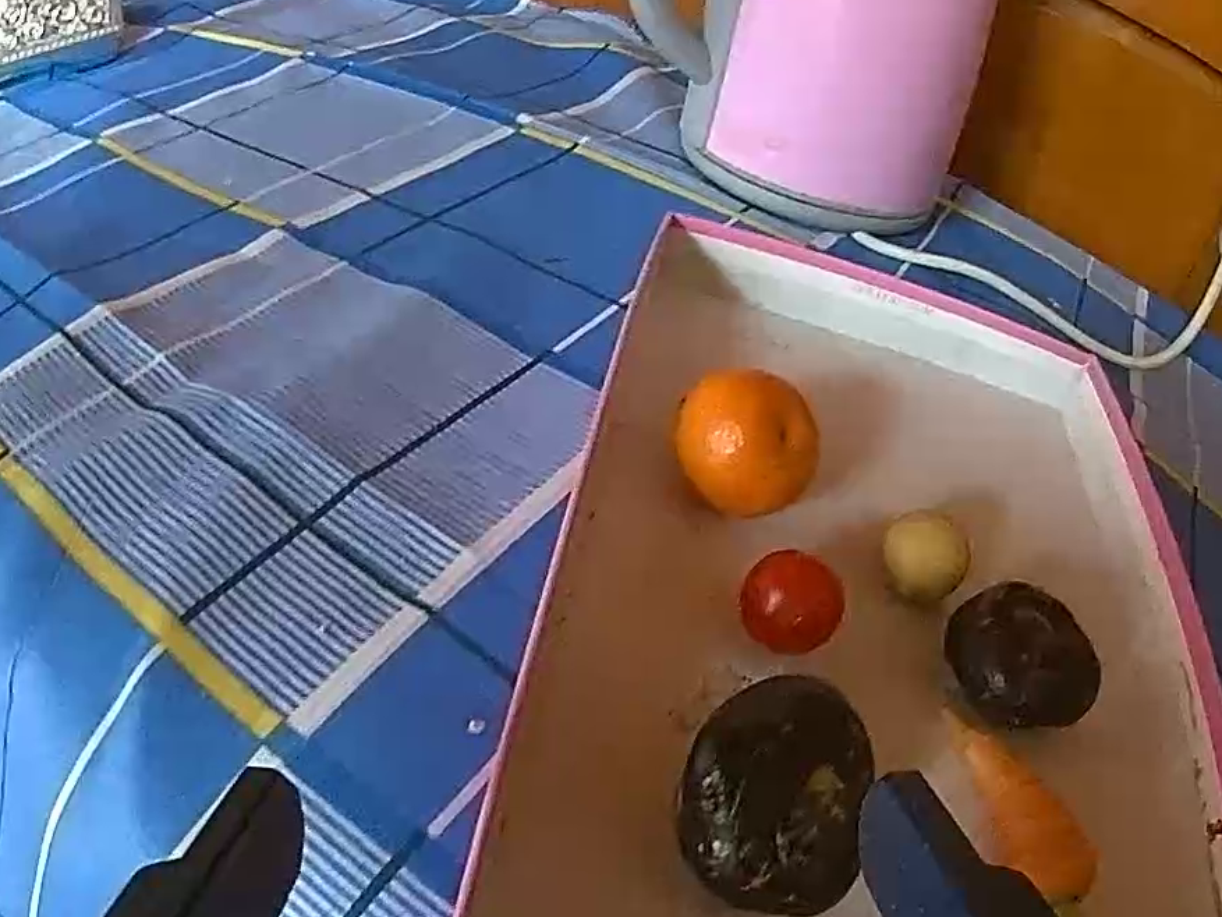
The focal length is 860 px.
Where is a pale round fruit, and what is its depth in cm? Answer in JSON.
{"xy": [925, 555], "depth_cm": 21.9}
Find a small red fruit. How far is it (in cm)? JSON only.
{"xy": [793, 602], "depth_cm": 19.8}
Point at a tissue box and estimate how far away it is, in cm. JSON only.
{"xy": [0, 11], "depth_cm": 37.0}
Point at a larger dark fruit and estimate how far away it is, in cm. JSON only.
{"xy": [774, 797], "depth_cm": 15.1}
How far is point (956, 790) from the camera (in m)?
0.191
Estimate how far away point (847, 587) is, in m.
0.229
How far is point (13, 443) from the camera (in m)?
0.216
